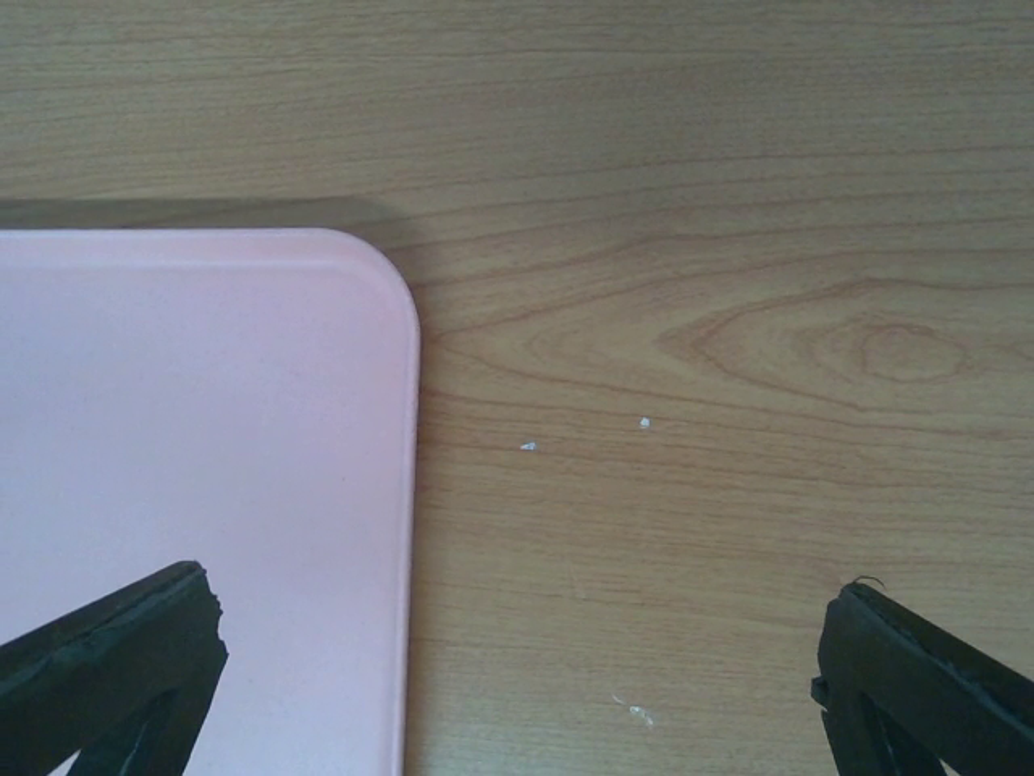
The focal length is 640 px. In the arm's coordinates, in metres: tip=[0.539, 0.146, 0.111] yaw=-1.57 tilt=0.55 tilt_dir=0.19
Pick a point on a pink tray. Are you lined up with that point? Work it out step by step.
Pink tray: at (210, 387)
Spot straight below the gripper: (562, 529)
Gap right in the image ≈ -0.114 m
Gap up in the image ≈ 0.043 m
Image right, in the arm's axes = (cos(yaw), sin(yaw)) = (cos(-1.57), sin(-1.57)) = (0.001, -1.000)
Image up, in the arm's axes = (-sin(yaw), cos(yaw)) = (1.000, 0.001)
Move = gap right · image right + gap up · image up = -0.114 · (0.001, -1.000) + 0.043 · (1.000, 0.001) = (0.043, 0.114) m
Target = tip + move = (0.539, 0.146) + (0.043, 0.114) = (0.582, 0.260) m
Distance to move = √(0.043² + 0.114²) = 0.122 m
Lined up (within 0.02 m)? 0.122 ≥ 0.02, so no
